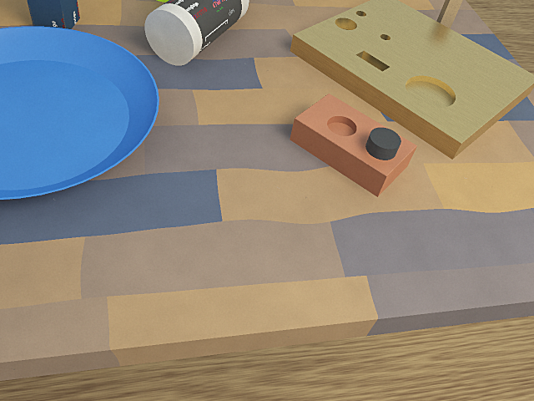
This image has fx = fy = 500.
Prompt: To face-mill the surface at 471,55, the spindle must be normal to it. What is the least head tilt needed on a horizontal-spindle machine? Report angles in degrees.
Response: 90

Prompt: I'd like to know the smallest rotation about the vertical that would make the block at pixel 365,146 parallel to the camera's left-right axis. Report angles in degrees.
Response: 40

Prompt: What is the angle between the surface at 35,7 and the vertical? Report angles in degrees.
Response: 0

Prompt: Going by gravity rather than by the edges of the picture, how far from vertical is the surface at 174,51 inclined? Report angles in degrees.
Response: 0

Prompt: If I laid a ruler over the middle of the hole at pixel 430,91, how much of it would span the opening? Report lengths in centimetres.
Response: 5

